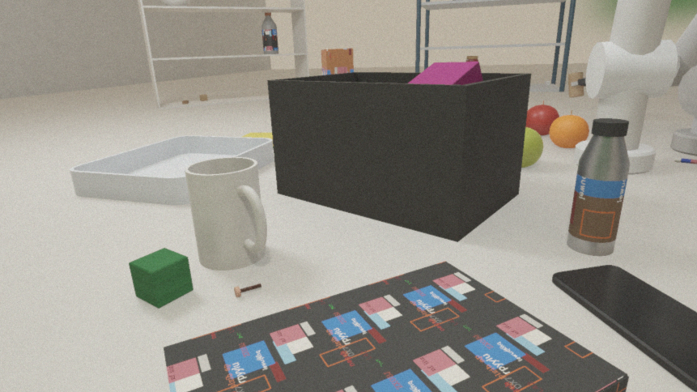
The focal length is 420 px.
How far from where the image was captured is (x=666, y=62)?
64.2cm

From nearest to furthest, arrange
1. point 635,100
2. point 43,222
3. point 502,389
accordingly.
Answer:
point 502,389
point 43,222
point 635,100

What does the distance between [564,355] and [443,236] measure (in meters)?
0.224

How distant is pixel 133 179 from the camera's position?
0.626m

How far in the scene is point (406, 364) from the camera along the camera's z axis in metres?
0.265

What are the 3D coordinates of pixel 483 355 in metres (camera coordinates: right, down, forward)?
(0.086, 0.102, 0.270)

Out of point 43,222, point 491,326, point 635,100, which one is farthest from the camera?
point 635,100

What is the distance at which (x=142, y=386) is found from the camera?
0.922 feet

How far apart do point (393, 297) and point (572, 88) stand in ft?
3.543

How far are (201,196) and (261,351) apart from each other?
0.593 feet

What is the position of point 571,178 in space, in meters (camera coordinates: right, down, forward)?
(0.360, -0.028, 0.682)

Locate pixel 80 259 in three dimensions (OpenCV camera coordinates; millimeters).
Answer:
(-292, 69, 461)

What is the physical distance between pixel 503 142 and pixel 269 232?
31.1cm

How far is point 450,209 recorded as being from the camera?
0.468 meters

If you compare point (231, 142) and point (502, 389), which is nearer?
point (502, 389)

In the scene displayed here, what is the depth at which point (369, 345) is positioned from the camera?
283mm

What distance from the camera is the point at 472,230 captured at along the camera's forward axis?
1.645 feet

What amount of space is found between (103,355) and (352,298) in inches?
7.45

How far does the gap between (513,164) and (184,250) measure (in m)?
0.433

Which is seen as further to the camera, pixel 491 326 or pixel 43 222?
pixel 43 222

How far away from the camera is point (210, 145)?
35.79 inches

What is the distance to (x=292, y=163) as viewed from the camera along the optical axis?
61.3 centimetres

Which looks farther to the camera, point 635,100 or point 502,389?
point 635,100
